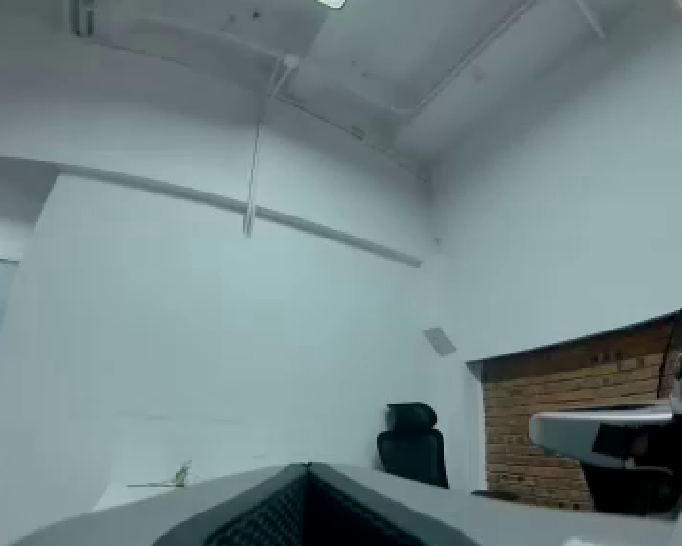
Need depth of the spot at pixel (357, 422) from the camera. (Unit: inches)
54.2 inches
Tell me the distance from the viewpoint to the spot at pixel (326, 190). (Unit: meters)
1.886 meters
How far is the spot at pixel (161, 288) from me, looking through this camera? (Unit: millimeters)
1144 millimeters
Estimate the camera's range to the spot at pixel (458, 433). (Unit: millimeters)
1579 millimeters
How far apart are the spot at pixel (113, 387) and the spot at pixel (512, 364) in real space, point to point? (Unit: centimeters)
214.8 centimeters
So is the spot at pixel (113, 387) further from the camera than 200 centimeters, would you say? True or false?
false
